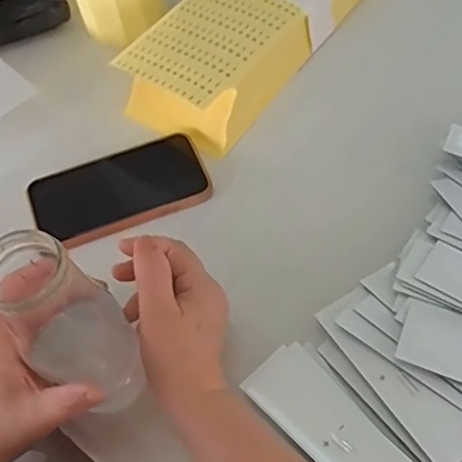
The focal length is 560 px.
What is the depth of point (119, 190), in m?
0.483
